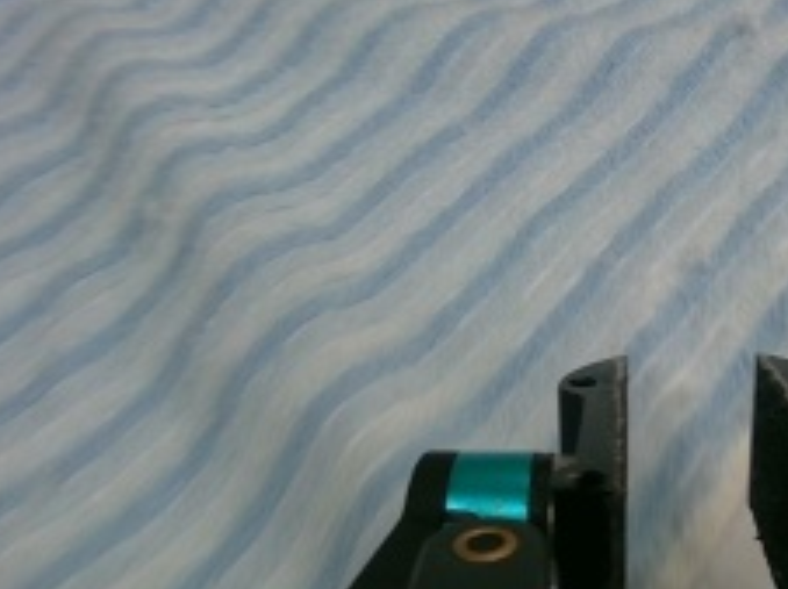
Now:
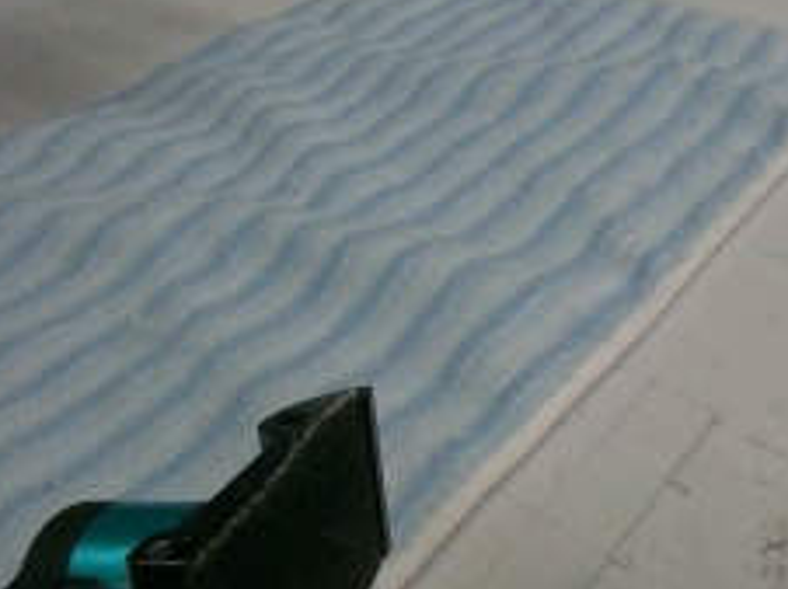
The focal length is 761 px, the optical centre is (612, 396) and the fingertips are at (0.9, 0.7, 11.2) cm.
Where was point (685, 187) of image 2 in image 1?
[763, 261]
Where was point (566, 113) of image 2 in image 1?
[579, 108]
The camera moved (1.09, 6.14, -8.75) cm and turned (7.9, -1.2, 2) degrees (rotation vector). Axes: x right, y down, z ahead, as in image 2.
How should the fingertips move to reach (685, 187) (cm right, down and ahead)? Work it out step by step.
In image 1: (763, 261)
Lens distortion: small
With the camera's turn undone = (763, 261) rotated by (-7.9, 1.2, -2) degrees = (774, 362)
Parallax in y = 362 − 187 = 175 px
Pixels from centre = 362 − 396 = -34 px
Depth = (focal length × move down − pixels from centre × move ahead) / parallax = (761 × 6.14 − (-34) × (-8.75)) / 175 = (4672.54 − 297.5) / 175 = 4375.04 / 175 = 25.0 cm
Right of the camera = (x − centre x) × depth / focal length = (685 − 612) × 25.0 / 761 = 2.4 cm
Down from the camera = (y − centre y) × depth / focal length = (187 − 396) × 25.0 / 761 = -6.9 cm
Offset = (right, down, depth) − fingertips = (2.4, -6.9, 25.0) − (0.9, 0.7, 11.2) = (1.5, -7.6, 13.8) cm
Between the fingers? no
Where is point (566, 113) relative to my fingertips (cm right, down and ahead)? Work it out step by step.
In image 1: (579, 108)
Lens distortion: small
With the camera's turn undone = (579, 108) rotated by (-7.9, 1.2, -2) degrees = (588, 224)
Parallax in y = 224 − 113 = 111 px
Pixels from centre = 224 − 396 = -172 px
Depth = (focal length × move down − pixels from centre × move ahead) / parallax = (761 × 6.14 − (-172) × (-8.75)) / 111 = (4672.54 − 1505) / 111 = 3167.54 / 111 = 28.5 cm
Right of the camera = (x − centre x) × depth / focal length = (566 − 612) × 28.5 / 761 = -1.7 cm
Down from the camera = (y − centre y) × depth / focal length = (113 − 396) × 28.5 / 761 = -10.6 cm
Offset = (right, down, depth) − fingertips = (-1.7, -10.6, 28.5) − (0.9, 0.7, 11.2) = (-2.6, -11.3, 17.3) cm
Between the fingers? no
